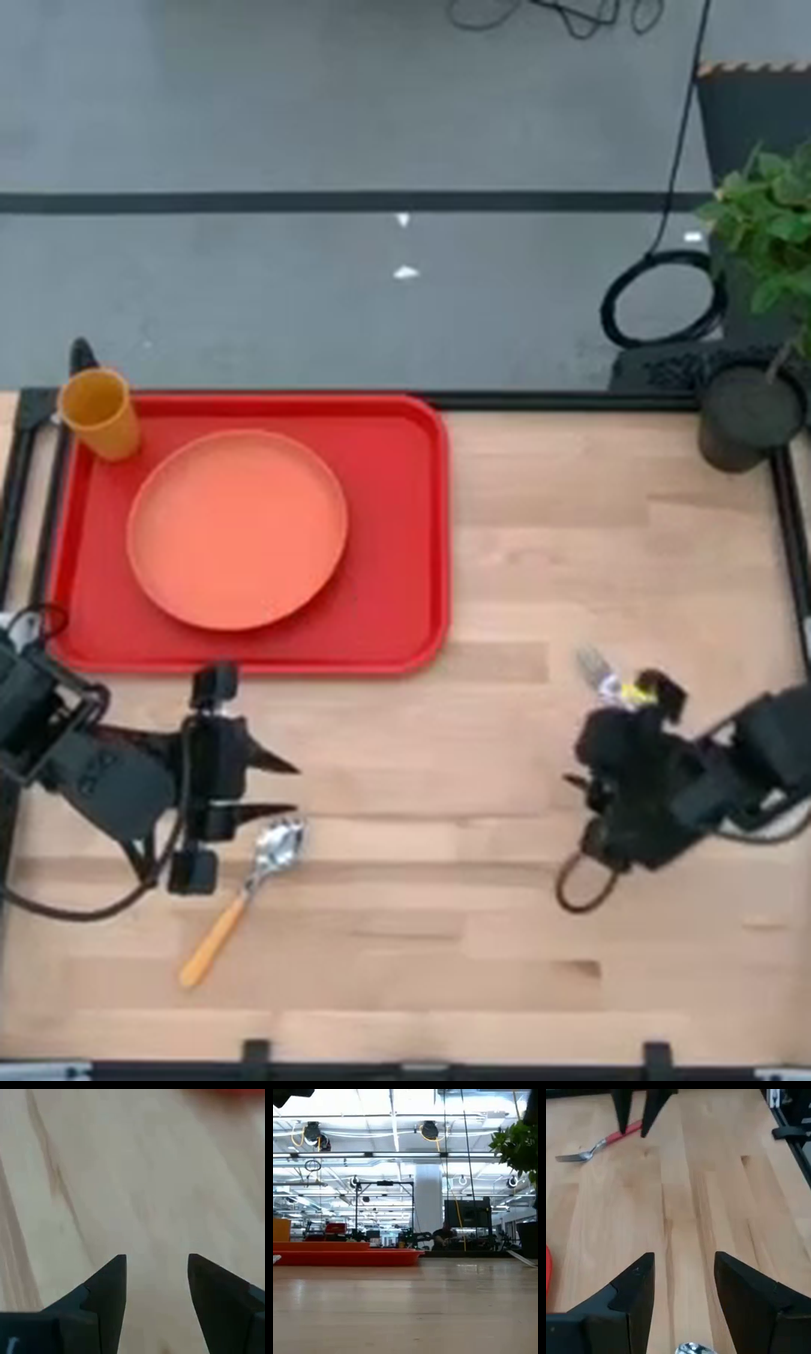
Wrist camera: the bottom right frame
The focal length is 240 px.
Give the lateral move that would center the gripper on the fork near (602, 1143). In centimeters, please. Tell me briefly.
Taken left-right from the claw, the fork near (602, 1143) is located 12 cm to the left.
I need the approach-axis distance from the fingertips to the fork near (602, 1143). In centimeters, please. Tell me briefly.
Looking down the gripper's axis, the fingertips are behind the fork near (602, 1143) by 38 cm.
